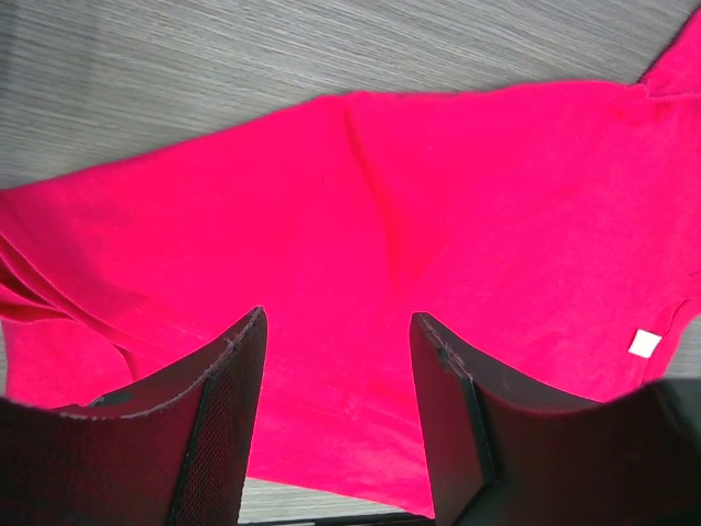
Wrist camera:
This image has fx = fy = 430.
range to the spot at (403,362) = 34.1 cm
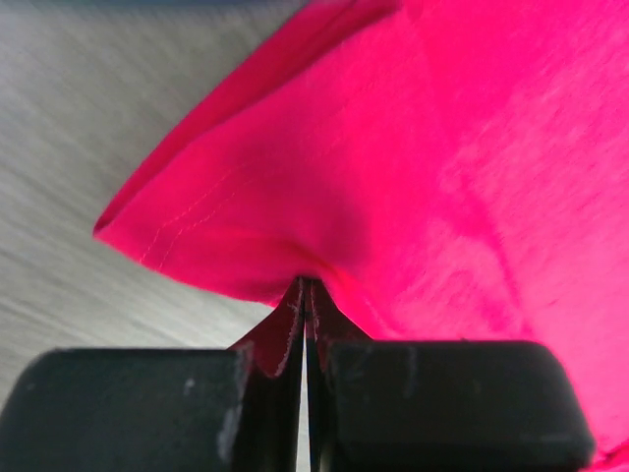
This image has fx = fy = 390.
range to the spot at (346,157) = 12.9 cm
